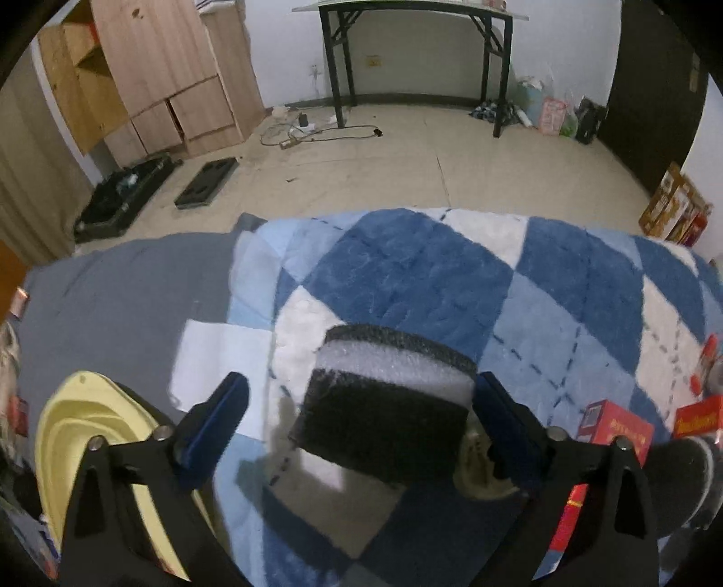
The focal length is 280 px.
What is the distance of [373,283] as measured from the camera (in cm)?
17.4

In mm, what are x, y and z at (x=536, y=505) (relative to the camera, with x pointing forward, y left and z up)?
(40, -40, -47)

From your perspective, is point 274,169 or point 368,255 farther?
point 274,169

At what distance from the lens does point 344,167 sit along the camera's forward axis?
1.06 m

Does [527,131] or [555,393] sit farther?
[527,131]

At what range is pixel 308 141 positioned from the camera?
1223mm

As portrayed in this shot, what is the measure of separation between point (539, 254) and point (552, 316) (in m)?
0.05

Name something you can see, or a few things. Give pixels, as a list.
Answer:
- grey cloth (113, 293)
- yellow plastic tray (68, 433)

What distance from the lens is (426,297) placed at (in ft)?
0.54

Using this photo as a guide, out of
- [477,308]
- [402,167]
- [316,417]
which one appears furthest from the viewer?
[402,167]

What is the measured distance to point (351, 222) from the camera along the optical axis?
7.89 inches

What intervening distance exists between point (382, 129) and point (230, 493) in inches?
58.71

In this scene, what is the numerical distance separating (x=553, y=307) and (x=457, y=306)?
0.07 meters

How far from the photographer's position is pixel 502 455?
71 mm

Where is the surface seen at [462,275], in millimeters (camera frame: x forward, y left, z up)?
(170, -67, 14)

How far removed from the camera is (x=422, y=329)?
0.516 ft

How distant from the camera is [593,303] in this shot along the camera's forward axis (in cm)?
14.7

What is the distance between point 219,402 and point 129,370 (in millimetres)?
163
